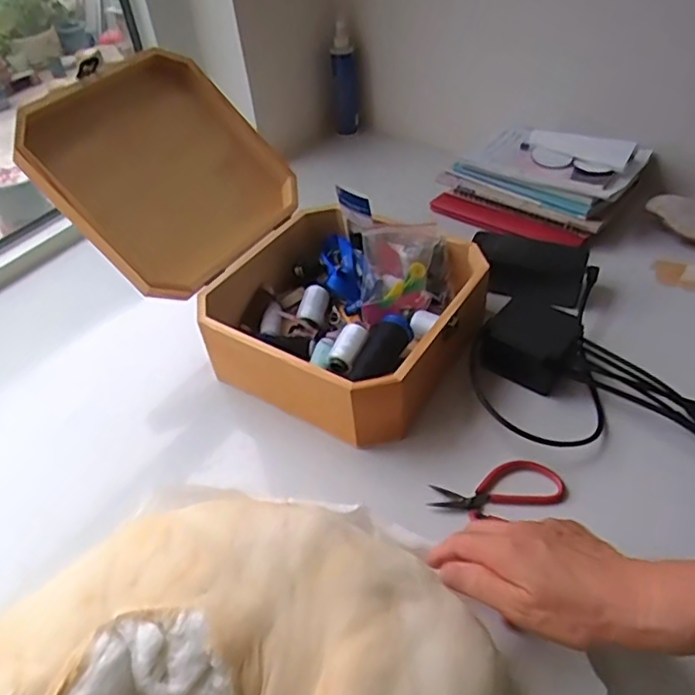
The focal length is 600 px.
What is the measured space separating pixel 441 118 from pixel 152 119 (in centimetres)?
43.1

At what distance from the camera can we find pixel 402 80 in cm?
88.8

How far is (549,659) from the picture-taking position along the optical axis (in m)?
0.410

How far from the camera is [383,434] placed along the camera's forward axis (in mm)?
555

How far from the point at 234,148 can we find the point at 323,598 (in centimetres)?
53.9

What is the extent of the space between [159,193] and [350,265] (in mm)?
244

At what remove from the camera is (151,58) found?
2.267ft

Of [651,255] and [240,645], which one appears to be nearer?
[240,645]

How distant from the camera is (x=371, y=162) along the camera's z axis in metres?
1.116

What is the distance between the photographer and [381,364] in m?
0.631

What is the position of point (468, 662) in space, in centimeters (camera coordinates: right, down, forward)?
(7.5, 19.4, 37.2)

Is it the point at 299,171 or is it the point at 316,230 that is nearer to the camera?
the point at 316,230

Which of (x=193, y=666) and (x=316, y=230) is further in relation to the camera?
(x=316, y=230)

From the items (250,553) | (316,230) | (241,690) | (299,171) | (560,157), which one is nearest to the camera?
(241,690)

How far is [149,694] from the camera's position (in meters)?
0.358

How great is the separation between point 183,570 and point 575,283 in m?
0.518

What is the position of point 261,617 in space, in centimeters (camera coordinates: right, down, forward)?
(-5.3, 16.9, 37.7)

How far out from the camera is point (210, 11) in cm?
83.5

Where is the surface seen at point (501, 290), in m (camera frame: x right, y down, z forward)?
(0.183, -0.068, 0.720)

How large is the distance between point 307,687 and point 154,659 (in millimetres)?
94

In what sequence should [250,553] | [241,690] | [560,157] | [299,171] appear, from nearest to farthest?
[241,690], [250,553], [560,157], [299,171]

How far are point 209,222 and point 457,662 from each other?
541mm

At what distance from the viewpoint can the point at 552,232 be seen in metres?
0.770
